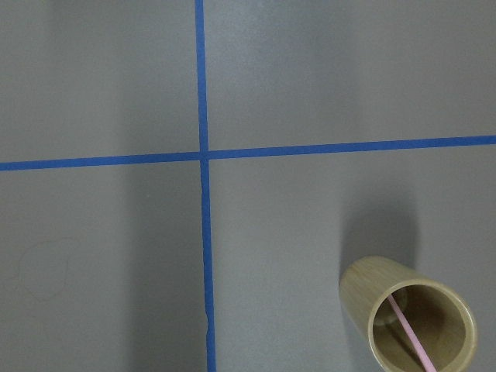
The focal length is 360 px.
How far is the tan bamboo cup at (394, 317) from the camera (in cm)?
31.9
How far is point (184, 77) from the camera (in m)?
0.421
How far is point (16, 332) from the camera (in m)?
0.421
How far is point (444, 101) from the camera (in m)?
0.400
